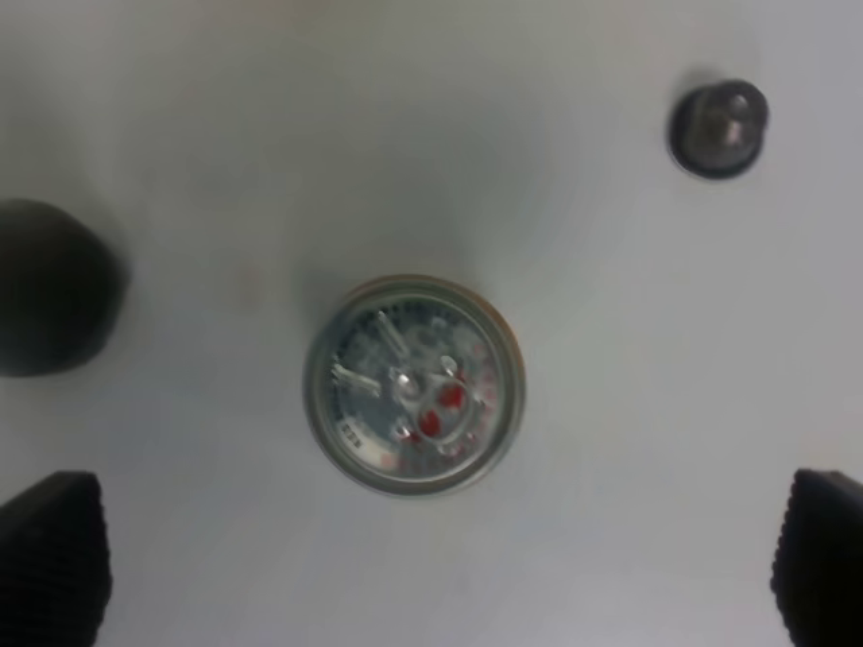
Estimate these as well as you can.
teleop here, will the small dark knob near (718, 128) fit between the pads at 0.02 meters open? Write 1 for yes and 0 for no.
0
